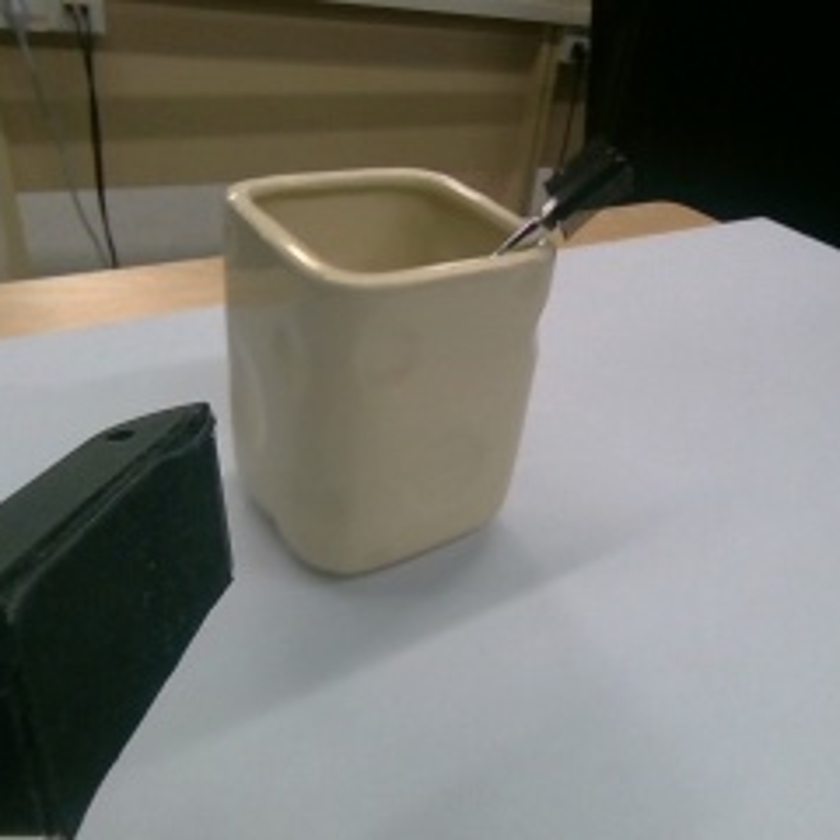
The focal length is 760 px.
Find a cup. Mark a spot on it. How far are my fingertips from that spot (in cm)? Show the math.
Where the fingertips would meet: pixel (589, 433), depth ≈ 11.2 cm
Cup: pixel (383, 358), depth ≈ 19.8 cm
Ahead = object depth - fingertip depth = 19.8 - 11.2 = 8.6 cm
Right of the fingertips ≈ -4.6 cm
Down from the fingertips ≈ -1.8 cm
Distance = sqrt(ahead^2 + right^2 + down^2) = sqrt(8.6^2 + (-4.6)^2 + (-1.8)^2) = 9.9 cm
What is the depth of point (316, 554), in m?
0.239
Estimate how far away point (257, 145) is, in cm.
157.0
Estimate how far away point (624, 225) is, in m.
0.658
